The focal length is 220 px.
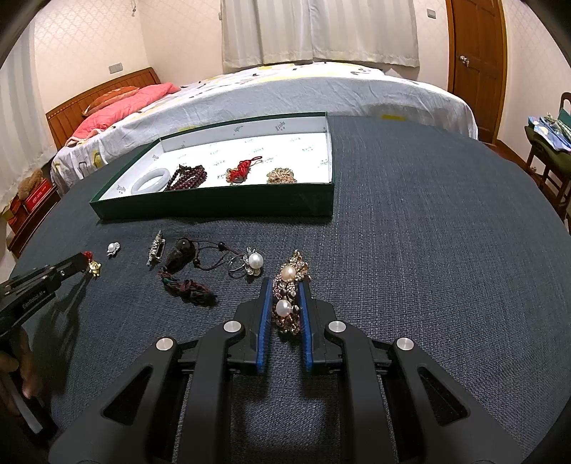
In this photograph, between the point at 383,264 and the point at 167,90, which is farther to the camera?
the point at 167,90

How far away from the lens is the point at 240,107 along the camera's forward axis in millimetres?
518

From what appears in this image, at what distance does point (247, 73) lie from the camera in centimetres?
113.1

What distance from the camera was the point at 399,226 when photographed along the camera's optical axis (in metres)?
0.173

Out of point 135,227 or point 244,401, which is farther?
point 135,227

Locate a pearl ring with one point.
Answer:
[249, 262]

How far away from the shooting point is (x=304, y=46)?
4.278 ft

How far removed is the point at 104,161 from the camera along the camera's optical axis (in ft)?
2.200

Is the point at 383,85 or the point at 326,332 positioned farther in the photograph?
the point at 383,85

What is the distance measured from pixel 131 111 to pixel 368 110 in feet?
4.450

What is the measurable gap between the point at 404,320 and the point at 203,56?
2.341 metres

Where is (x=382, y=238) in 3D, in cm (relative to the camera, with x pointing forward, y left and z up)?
(16.6, -7.8, -0.7)

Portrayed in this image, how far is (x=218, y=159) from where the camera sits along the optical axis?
0.306m

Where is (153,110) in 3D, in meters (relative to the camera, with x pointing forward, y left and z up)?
(0.637, 0.505, 0.456)

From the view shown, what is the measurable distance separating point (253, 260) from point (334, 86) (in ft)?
1.640

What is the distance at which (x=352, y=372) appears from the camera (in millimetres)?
55

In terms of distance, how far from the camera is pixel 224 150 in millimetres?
329

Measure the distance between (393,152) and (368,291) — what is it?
234 mm
